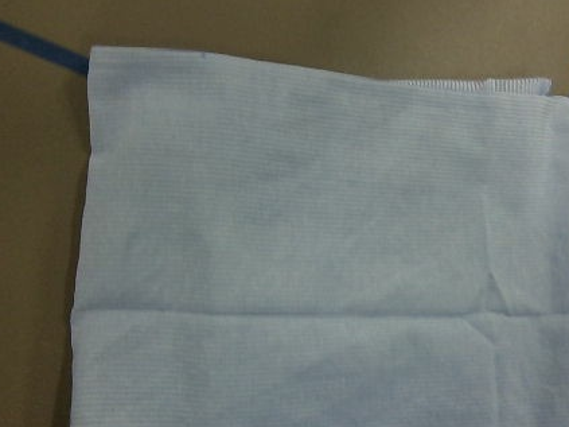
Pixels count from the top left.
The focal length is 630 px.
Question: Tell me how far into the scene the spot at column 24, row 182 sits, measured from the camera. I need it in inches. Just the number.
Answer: 12.5

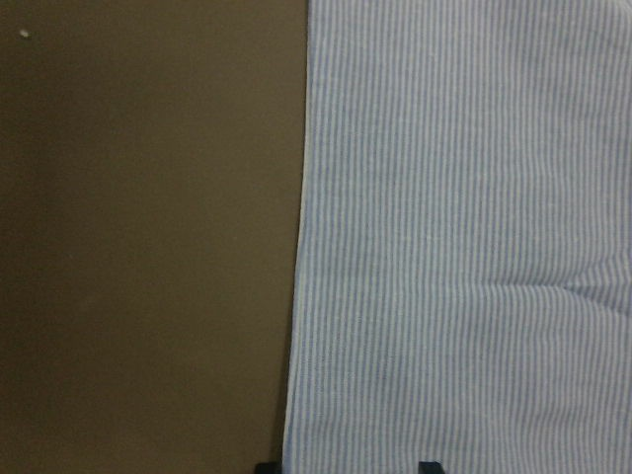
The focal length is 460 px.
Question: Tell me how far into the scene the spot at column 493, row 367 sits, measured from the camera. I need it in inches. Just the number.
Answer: 6.8

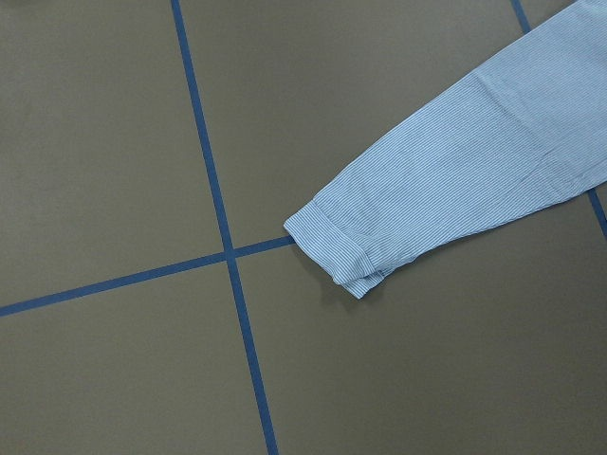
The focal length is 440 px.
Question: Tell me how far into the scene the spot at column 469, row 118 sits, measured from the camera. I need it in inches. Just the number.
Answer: 19.7

